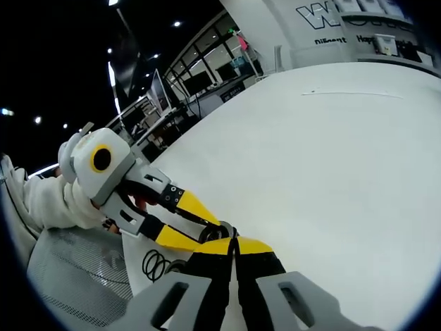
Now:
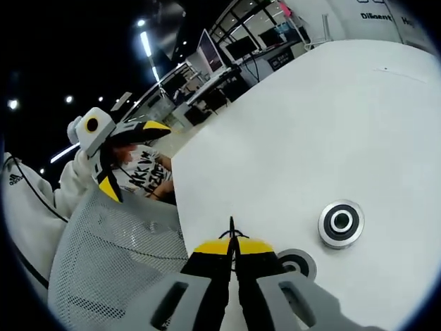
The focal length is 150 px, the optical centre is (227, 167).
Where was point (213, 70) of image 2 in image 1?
[163, 109]
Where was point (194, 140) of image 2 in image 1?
hidden
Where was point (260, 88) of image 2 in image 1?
[198, 127]
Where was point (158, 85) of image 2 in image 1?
[119, 118]
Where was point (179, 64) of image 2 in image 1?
[140, 97]
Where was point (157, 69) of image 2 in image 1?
[118, 101]
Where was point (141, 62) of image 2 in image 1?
[108, 90]
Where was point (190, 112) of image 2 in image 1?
[147, 148]
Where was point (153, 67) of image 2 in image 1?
[116, 98]
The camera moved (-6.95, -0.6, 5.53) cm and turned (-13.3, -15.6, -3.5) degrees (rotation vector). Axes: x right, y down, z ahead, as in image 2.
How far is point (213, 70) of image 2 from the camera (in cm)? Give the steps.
In image 1: (163, 109)
Lens distortion: too large to triangulate
Depth by eye ≈ 69.9 cm
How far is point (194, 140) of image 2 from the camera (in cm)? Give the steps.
In image 1: hidden, so can't triangulate
Depth by eye ≈ 50.1 cm
